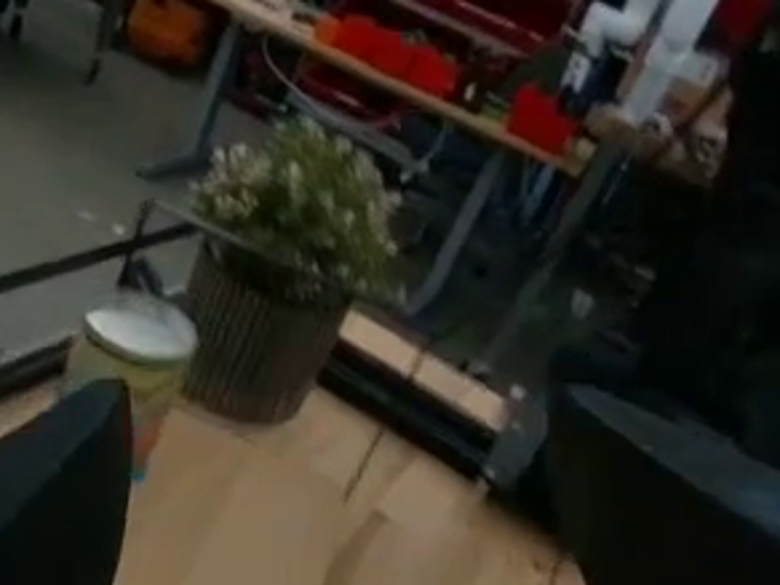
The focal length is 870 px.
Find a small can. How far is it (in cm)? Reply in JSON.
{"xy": [132, 343], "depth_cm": 47.9}
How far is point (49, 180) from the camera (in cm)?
315.9
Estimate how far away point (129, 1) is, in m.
4.757
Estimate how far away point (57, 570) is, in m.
0.079
